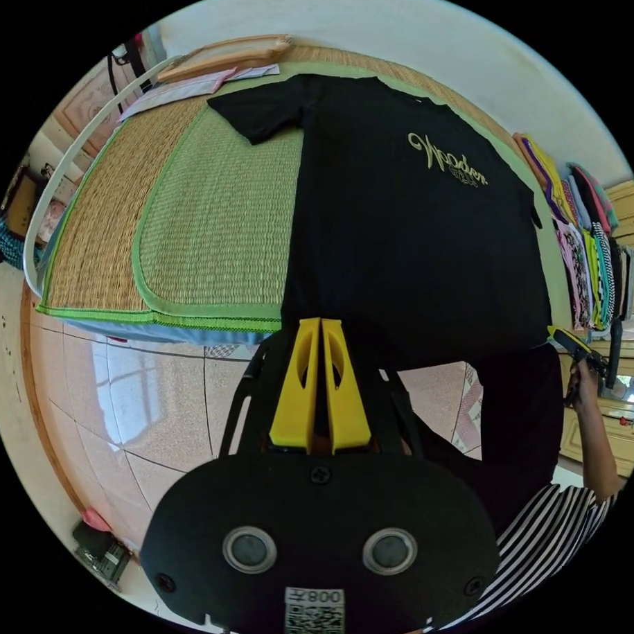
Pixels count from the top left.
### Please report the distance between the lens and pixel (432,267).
around 9.9 in

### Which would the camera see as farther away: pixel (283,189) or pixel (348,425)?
pixel (283,189)

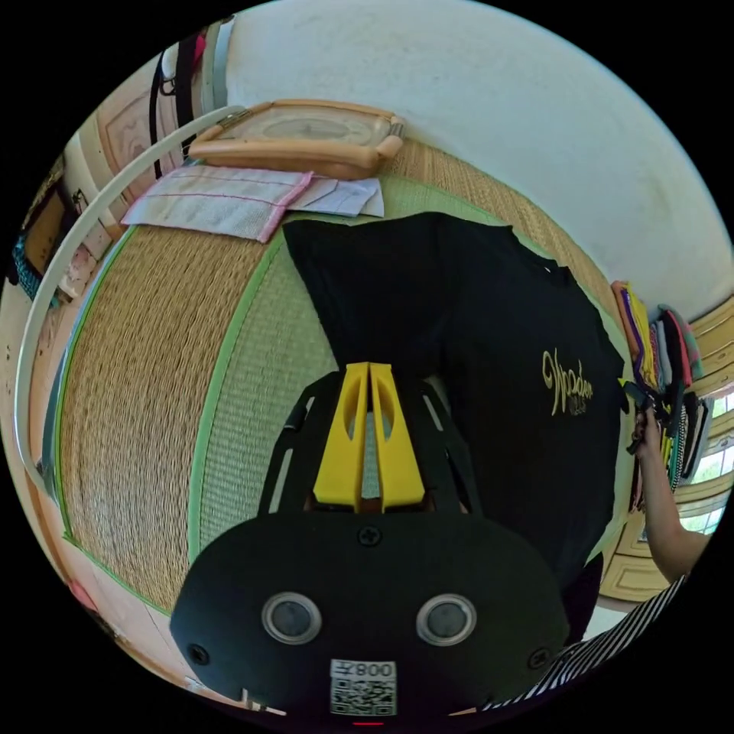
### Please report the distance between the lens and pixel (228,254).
around 8.4 in

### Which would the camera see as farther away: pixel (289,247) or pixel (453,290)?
pixel (453,290)

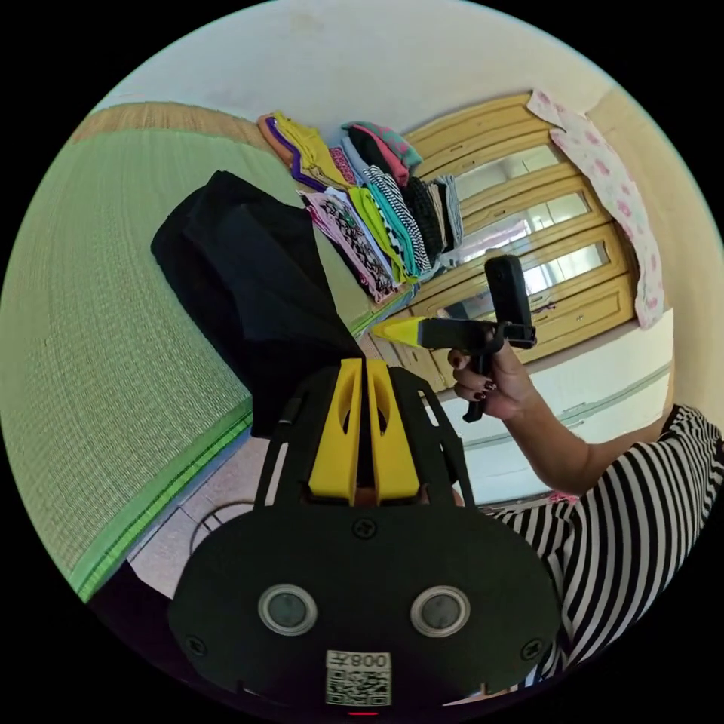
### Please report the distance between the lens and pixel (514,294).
around 7.7 in

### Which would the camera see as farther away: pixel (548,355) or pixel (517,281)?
pixel (548,355)

